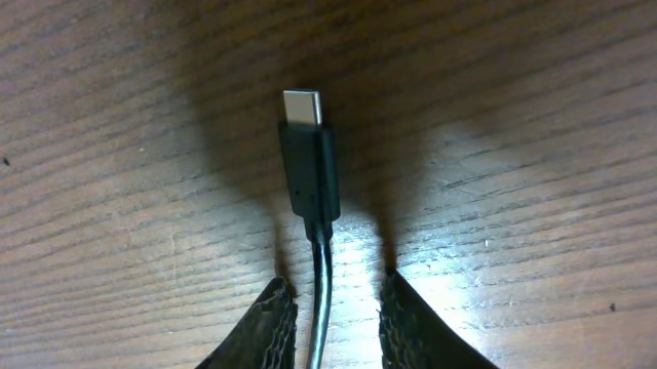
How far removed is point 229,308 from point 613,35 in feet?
0.376

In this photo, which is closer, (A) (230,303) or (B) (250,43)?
(B) (250,43)

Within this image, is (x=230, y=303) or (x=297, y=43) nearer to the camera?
(x=297, y=43)

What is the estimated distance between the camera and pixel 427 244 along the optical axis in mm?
87

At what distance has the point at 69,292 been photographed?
4.12 inches

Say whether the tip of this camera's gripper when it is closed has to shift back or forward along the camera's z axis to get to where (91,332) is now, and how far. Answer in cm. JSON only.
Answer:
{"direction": "forward", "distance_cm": 2.0}

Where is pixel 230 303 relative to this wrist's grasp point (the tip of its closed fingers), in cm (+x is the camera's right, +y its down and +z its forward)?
(-2.9, 0.3, 0.8)

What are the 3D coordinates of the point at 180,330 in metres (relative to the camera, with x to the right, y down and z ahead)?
(-0.049, 0.050, 0.111)

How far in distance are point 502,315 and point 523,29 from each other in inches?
3.14

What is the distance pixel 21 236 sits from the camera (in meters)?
0.094

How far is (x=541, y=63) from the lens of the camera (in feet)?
0.208

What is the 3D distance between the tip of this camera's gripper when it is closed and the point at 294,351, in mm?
25

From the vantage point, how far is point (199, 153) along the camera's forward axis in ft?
0.254

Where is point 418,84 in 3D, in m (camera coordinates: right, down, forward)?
(0.019, -0.020, 0.067)

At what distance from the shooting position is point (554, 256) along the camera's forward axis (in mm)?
87

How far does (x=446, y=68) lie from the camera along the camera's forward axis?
65 mm

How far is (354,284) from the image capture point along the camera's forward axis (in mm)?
95

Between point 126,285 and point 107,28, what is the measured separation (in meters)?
0.074

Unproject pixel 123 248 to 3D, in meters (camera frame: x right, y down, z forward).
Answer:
(-0.057, 0.019, 0.094)

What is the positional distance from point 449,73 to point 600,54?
2.8 cm

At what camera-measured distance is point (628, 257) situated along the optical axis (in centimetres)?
8.6

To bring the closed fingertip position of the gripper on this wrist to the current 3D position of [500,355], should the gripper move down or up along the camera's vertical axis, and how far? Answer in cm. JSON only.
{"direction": "down", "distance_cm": 2.2}

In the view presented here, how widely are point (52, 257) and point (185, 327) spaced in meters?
0.045

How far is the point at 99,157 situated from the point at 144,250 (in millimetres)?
29

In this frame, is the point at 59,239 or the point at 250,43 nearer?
the point at 250,43
